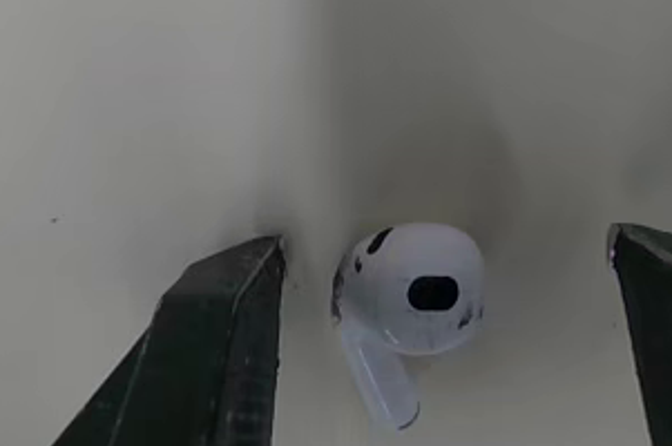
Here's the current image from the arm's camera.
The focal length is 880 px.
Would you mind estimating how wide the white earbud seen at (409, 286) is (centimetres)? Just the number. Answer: 1.6
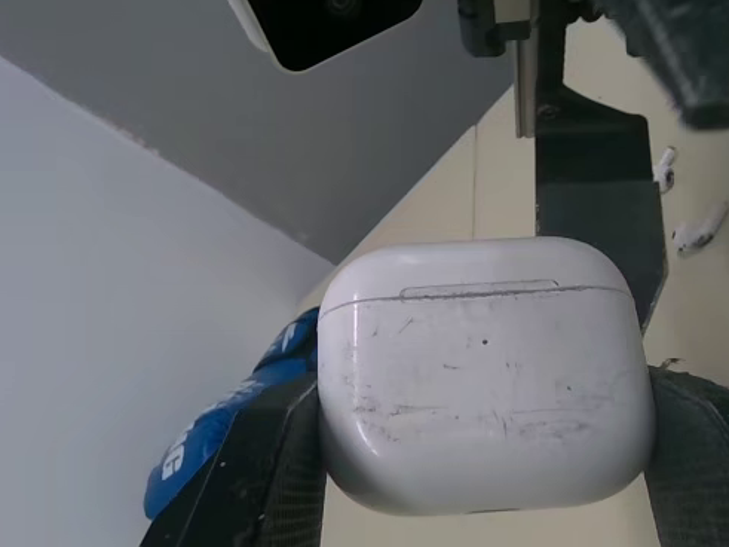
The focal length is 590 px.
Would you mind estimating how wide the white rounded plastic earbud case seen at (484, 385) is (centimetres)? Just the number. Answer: 4.9
